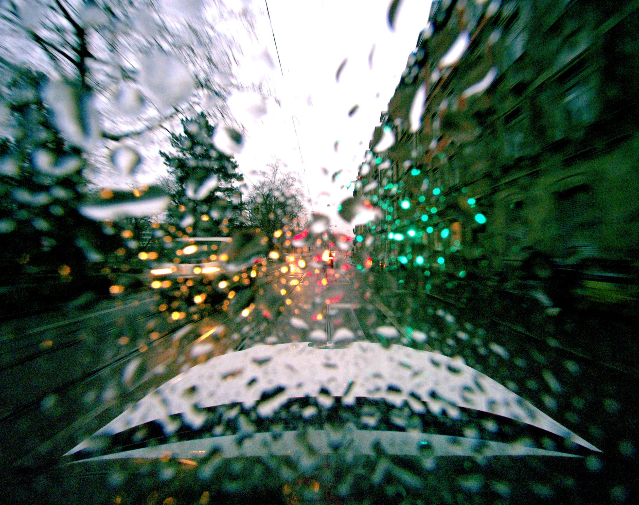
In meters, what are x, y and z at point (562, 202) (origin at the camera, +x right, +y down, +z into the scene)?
(6.88, -1.37, 6.89)

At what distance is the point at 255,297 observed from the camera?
8.28 meters

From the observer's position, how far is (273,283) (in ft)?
39.5

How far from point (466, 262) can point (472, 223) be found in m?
1.86

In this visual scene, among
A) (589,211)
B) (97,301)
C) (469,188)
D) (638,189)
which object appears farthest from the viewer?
(469,188)

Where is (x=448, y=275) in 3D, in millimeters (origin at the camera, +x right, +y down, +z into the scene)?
(6675, 1272, 12833)

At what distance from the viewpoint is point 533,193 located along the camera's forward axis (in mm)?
7691

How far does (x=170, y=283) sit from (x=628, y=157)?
11935 mm

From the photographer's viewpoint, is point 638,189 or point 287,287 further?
point 287,287

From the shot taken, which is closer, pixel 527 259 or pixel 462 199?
pixel 527 259

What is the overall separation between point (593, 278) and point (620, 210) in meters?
1.78

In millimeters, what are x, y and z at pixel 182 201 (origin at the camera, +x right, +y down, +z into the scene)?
(-17810, -6194, 30138)

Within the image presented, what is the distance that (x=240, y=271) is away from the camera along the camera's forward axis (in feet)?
30.8

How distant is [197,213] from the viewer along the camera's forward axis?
32.1m

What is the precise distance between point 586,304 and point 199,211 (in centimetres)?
3545

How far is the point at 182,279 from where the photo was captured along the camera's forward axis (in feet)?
24.2

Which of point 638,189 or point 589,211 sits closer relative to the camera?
point 638,189

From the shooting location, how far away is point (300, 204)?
36.0 metres

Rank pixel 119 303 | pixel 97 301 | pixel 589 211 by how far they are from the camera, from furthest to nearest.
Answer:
pixel 97 301
pixel 119 303
pixel 589 211

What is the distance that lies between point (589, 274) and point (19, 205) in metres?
37.0

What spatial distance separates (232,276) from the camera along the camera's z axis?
8675mm

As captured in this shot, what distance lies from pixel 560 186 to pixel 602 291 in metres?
3.33

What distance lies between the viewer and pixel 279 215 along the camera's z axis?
3682cm
